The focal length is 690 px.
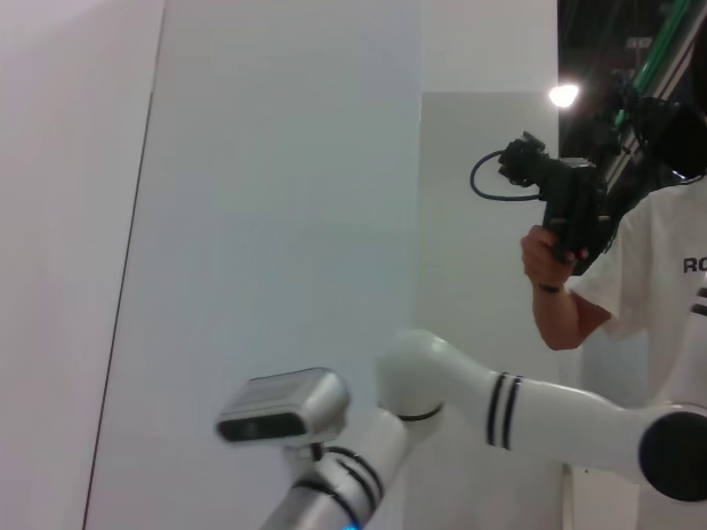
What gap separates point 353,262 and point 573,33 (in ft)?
14.167

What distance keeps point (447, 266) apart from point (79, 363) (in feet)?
4.064

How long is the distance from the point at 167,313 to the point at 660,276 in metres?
0.771

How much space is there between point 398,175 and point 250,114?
0.231 metres

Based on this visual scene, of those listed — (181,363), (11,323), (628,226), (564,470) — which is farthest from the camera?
(564,470)

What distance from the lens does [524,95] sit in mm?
2054

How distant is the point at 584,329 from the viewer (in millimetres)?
1160

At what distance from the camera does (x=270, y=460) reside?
2.903 feet

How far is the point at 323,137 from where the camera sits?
3.300 feet

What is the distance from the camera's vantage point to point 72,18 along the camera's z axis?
31.60 inches

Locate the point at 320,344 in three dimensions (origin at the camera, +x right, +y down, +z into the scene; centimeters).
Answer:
(-4.4, 10.6, 92.7)

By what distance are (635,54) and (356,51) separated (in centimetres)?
430.7

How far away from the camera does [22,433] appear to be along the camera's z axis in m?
0.733

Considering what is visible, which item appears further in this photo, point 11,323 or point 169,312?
point 169,312

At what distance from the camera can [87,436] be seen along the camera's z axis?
867mm

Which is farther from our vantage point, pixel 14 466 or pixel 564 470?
pixel 564 470

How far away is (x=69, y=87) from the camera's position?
2.621 ft

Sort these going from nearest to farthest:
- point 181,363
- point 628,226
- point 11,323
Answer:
1. point 11,323
2. point 181,363
3. point 628,226

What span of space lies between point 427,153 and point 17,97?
1425 millimetres

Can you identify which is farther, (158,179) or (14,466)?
(158,179)

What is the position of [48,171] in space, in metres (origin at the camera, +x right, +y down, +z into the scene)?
(-0.333, -0.102, 0.766)

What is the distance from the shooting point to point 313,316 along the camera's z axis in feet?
3.073

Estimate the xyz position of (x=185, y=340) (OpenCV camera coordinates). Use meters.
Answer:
(-0.223, 0.101, 0.925)
